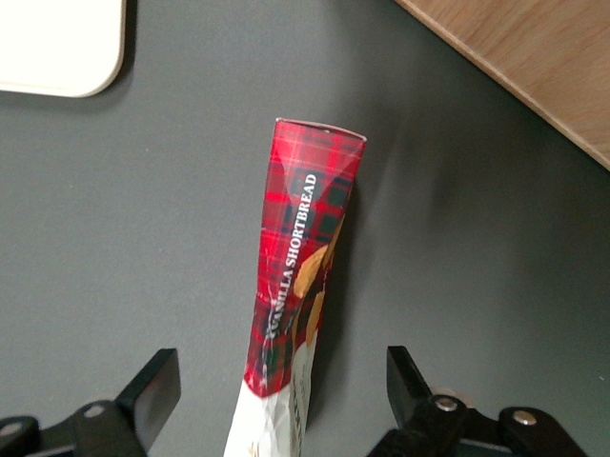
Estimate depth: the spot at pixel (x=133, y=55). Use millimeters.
Roughly 252 millimeters.
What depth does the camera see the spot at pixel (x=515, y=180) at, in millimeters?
254 millimeters, roughly.
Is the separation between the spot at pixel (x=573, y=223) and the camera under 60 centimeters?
yep
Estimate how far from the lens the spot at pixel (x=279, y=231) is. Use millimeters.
Depth: 155 millimeters.
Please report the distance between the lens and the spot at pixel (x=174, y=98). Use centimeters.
It's roughly 25.4 centimeters from the lens.
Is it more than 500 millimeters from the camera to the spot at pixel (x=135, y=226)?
nope
